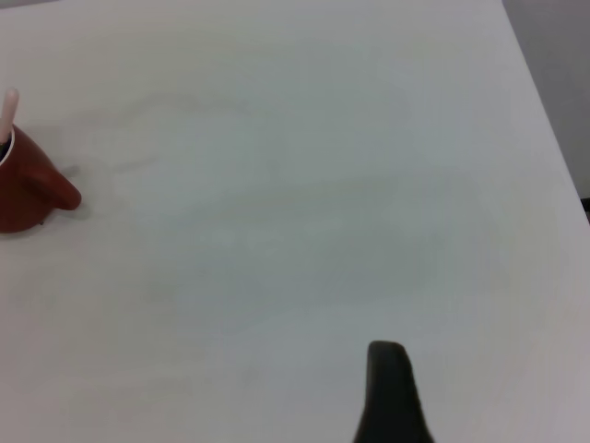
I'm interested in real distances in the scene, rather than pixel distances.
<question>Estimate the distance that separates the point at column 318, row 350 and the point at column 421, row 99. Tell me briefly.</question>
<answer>Roughly 30.1 centimetres in a straight line.</answer>
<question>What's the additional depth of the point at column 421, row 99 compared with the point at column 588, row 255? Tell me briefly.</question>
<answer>Around 9.8 centimetres deeper.</answer>
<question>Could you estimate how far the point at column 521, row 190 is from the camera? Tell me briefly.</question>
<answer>The depth is 55.1 centimetres.</answer>
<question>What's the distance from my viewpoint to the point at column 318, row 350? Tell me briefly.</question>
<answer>The depth is 48.5 centimetres.</answer>
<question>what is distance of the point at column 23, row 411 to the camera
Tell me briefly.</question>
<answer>It's about 47.2 centimetres away.</answer>
